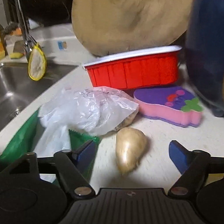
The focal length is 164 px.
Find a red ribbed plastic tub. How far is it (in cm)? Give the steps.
Location: (133, 69)
Endpoints: (88, 75), (178, 64)
Span in the image = sqrt((178 - 88)**2 + (75 - 64)**2) = 91 px
Real span ~ 15.3 cm
Distance from the camera = focal length * real span / span in the image = 164 * 15.3 / 91 = 27.6 cm
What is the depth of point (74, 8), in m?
0.43
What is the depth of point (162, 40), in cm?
33.5
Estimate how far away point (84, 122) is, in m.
0.21
